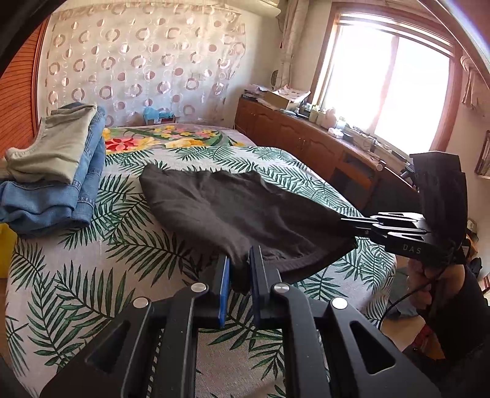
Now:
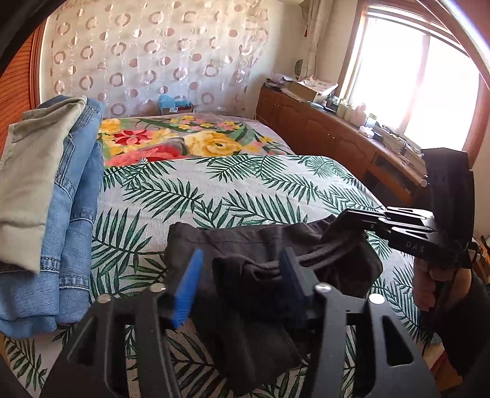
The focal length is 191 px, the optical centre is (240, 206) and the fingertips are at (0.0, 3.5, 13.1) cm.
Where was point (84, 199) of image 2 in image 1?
[95, 164]
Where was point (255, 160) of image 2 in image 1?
[211, 149]
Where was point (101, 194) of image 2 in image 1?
[104, 167]
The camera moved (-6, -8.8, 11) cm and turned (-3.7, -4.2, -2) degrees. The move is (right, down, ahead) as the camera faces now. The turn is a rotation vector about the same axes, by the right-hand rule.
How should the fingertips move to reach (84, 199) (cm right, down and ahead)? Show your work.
Match in image 1: (95, 164)
Lens distortion: too large to triangulate
Depth ≈ 14.7 cm
Right of the camera ≈ -16.1 cm
Down from the camera ≈ -0.7 cm
Offset = (right, down, depth) - fingertips = (-16.1, -0.7, 14.7) - (0.0, 3.5, 13.1) = (-16.1, -4.2, 1.6) cm
Would closing now pinch that exact spot? no
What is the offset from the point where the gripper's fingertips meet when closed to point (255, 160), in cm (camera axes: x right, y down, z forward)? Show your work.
Match in image 1: (211, 149)
Lens distortion: too large to triangulate
Depth ≈ 33.4 cm
Right of the camera ≈ 2.7 cm
Down from the camera ≈ -8.3 cm
Offset = (right, down, depth) - fingertips = (2.7, -8.3, 33.4) - (0.0, 3.5, 13.1) = (2.7, -11.8, 20.3) cm
Would closing now pinch that exact spot? no
